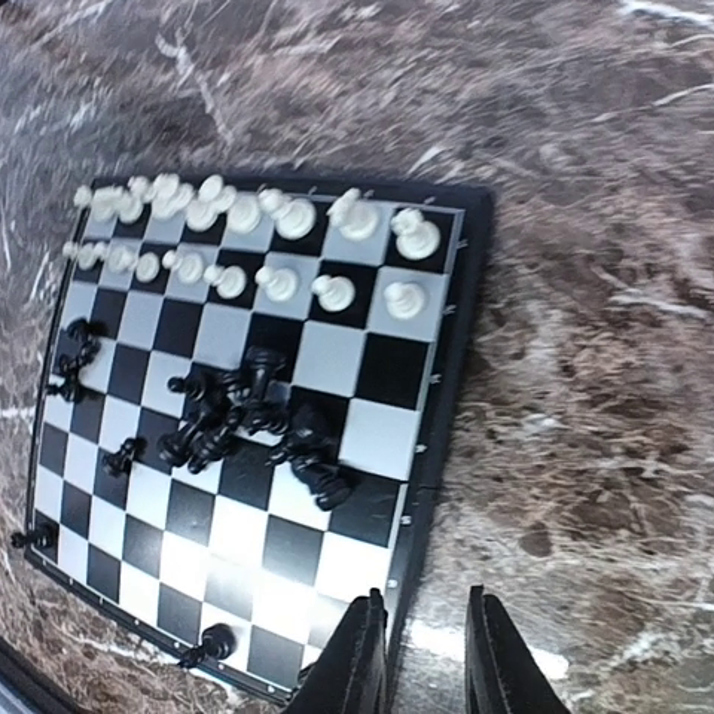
Question: Could you tell me the side and height adjustment to line the gripper up with the tiny white plastic chessmen at (405, 298)?
Answer: 0.9 centimeters to the left, 1.7 centimeters up

Question: Along the approach vector, what's the offset from the TCP to the black pawn at (42, 536)?
Answer: about 12.1 centimeters

Question: Camera-to-board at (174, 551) range?
Answer: about 24.4 centimeters

Question: Say the depth of the tiny white plastic chessmen at (405, 298).
Answer: about 21.8 centimeters

